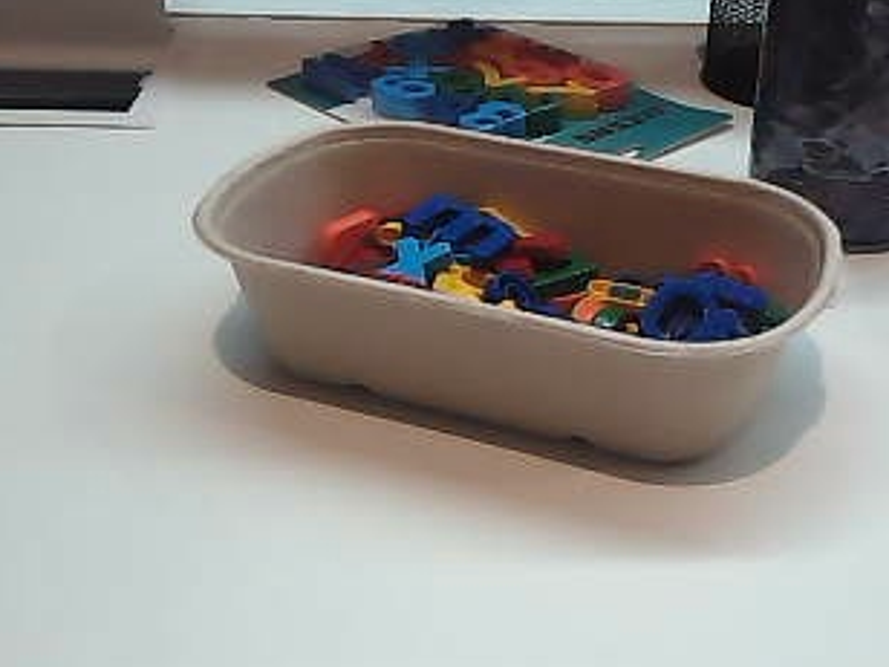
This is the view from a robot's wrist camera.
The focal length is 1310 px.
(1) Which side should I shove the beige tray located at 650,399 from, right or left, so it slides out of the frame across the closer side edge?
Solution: left
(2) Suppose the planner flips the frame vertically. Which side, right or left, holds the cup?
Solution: right
